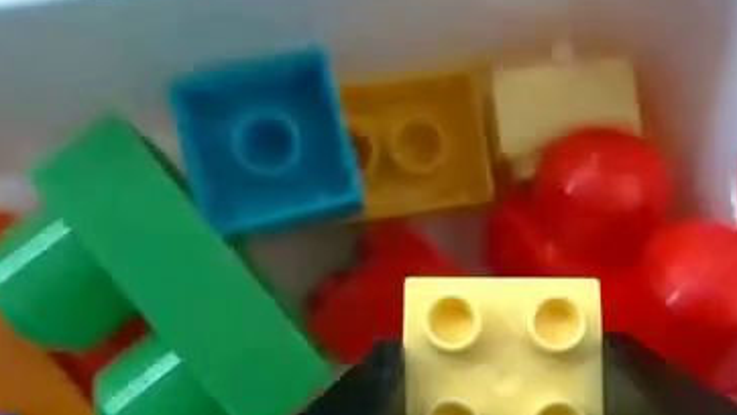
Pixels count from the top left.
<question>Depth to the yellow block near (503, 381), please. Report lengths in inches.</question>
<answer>Estimated at 3.9 in.</answer>
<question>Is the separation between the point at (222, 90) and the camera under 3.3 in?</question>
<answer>no</answer>
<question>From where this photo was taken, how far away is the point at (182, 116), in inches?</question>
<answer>The point at (182, 116) sits about 5.4 in away.</answer>
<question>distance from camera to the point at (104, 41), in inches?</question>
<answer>4.8 in, roughly.</answer>
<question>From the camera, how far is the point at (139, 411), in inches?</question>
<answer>Close to 4.7 in.</answer>
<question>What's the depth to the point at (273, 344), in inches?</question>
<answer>Roughly 4.7 in from the viewpoint.</answer>
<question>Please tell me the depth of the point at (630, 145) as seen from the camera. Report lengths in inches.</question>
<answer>Its depth is about 5.3 in.</answer>
